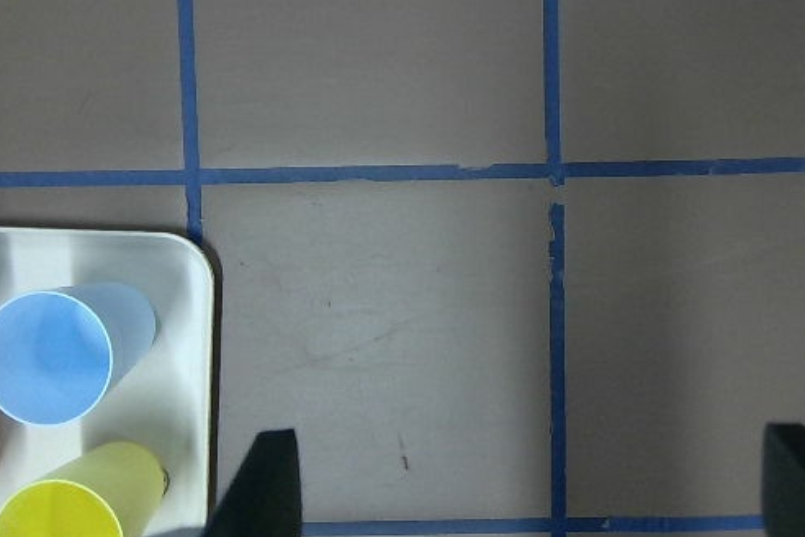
What's the remaining forward stroke to the yellow cup located at 62,518? In mm, please. Roughly is fine. Answer in a sentence. -> Only counting the approach direction, the yellow cup located at 62,518 is forward of the fingertip plane by 283 mm.
distance left right from fingers to the yellow cup located at 62,518? In mm, please. Roughly is fine. Answer in a sentence. -> With respect to the gripper tips, the lateral displacement of the yellow cup located at 62,518 is 264 mm left.
